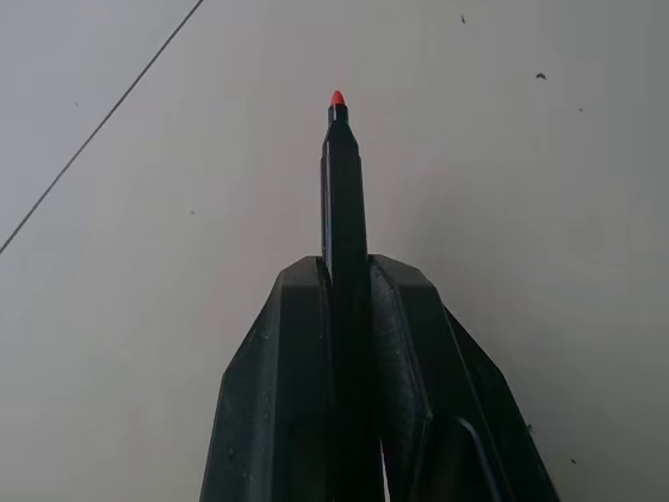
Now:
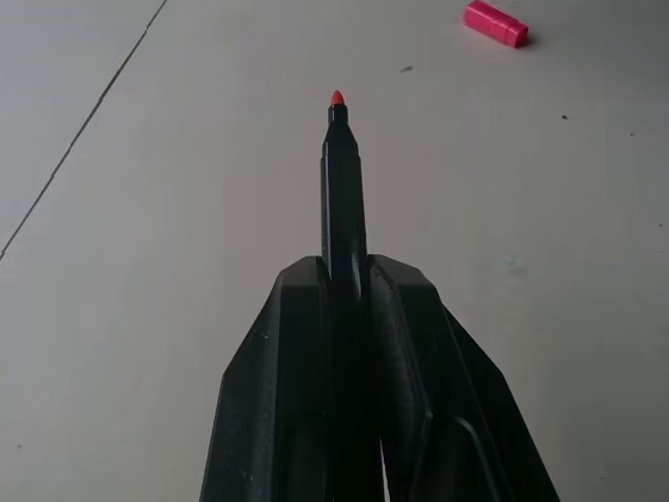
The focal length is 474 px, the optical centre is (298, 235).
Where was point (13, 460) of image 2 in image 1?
[169, 253]
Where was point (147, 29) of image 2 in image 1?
out of view
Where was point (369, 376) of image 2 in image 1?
on the gripper
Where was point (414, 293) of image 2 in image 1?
on the gripper
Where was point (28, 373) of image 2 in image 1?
[182, 176]
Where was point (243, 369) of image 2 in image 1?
on the gripper
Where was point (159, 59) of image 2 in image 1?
out of view
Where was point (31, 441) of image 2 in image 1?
[188, 238]
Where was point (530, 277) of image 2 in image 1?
out of view
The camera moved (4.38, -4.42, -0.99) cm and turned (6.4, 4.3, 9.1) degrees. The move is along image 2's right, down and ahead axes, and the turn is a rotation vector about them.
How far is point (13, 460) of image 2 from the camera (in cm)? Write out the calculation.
Match in image 1: (169, 253)
Lens distortion: small
Without the rotation = (169, 253) rotated by (-6.4, -4.3, -9.1) degrees = (137, 331)
Parallax in y = 331 - 460 = -129 px
Pixels from centre = 331 - 235 = 96 px
Depth = (focal length * move down - pixels from centre * move ahead) / parallax = (474 * (-4.42) - 96 * (-0.99)) / (-129) = (-2095.08 - (-95.04)) / (-129) = -2000.04 / (-129) = 15.5 cm
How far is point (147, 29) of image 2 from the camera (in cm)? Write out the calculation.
Match in image 1: out of view, so can't triangulate
Estimated depth: about 27.7 cm
